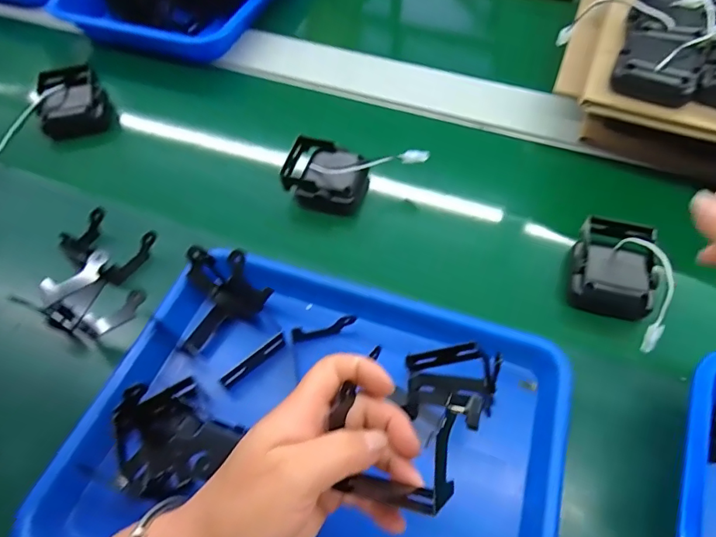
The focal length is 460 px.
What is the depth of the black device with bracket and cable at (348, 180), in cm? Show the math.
Edges: (293, 143), (427, 159)
Actual size ≈ 14.3 cm
Size in pixels = √((427 - 293)² + (159 - 143)²) = 135 px
Distance from the camera = focal length × actual size / size in pixels = 460 × 14.3 / 135 = 48.7 cm
